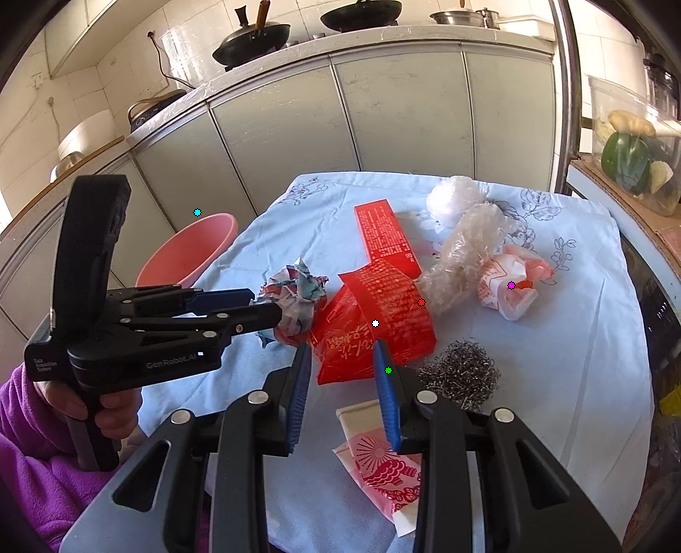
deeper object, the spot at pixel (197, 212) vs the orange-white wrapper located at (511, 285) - The spot at pixel (197, 212)
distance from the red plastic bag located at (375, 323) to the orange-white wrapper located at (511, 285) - 102 millimetres
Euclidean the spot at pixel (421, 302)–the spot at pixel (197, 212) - 968 millimetres
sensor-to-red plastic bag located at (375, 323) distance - 160 millimetres
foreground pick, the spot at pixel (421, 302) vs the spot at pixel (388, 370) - The spot at pixel (388, 370)
